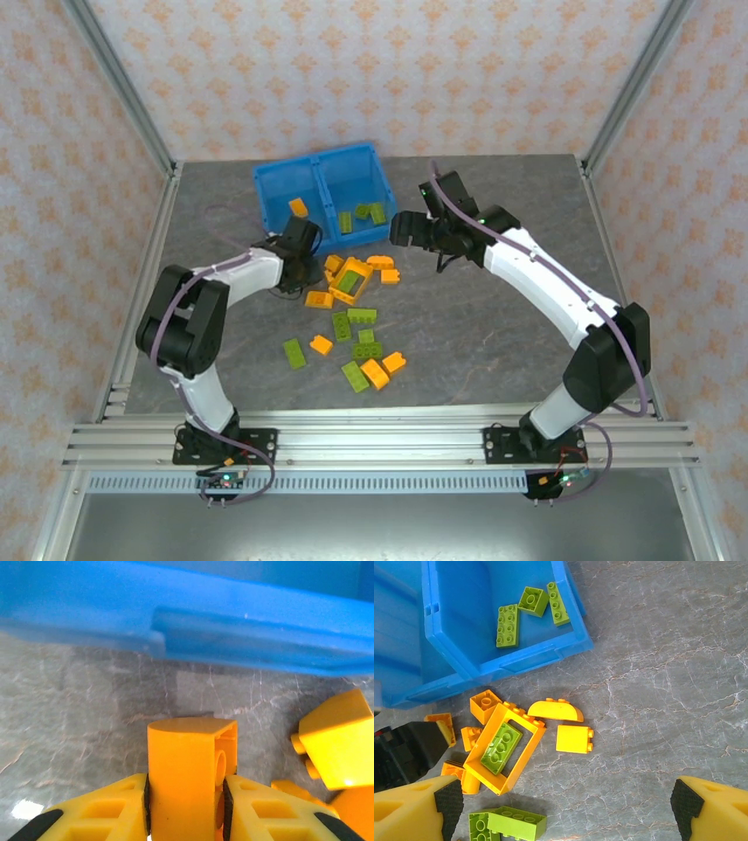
From where this photo was taken, how far away is the green brick located at (x=501, y=747)? Maybe 0.324 m.
From where this photo was taken, how far away is pixel (x=615, y=649)? Maybe 0.300 m.
From where this photo was taken, how far away is pixel (x=448, y=706)? Maybe 0.374 m.
From where this photo was taken, how far away is pixel (x=728, y=601)? Maybe 0.264 m.
From where this photo was taken, how far away is pixel (x=621, y=820)? Maybe 0.268 m.
From where this photo was taken, how far away is pixel (x=669, y=792)? Maybe 0.256 m.
Find the real distance, not the image one, between the green brick located at (x=501, y=747) and pixel (x=728, y=601). Estimated: 0.331 m.
